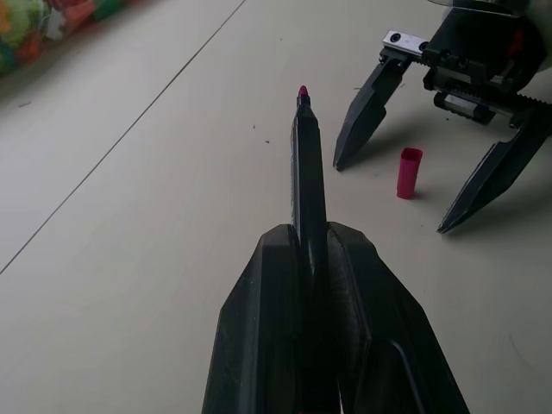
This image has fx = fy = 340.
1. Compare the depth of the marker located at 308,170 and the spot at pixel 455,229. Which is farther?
spot at pixel 455,229
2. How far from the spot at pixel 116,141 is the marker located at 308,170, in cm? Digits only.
20.6
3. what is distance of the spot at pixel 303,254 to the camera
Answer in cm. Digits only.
8.3
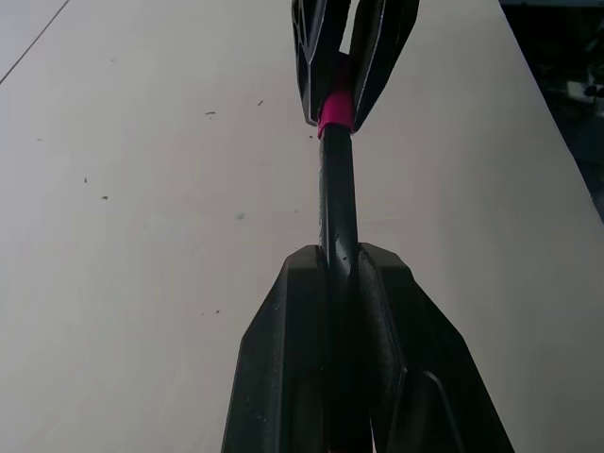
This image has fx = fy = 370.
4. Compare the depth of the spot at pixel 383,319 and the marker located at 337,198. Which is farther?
marker located at 337,198
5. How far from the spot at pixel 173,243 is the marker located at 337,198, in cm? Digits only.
11.8
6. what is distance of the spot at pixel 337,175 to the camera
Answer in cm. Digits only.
9.9
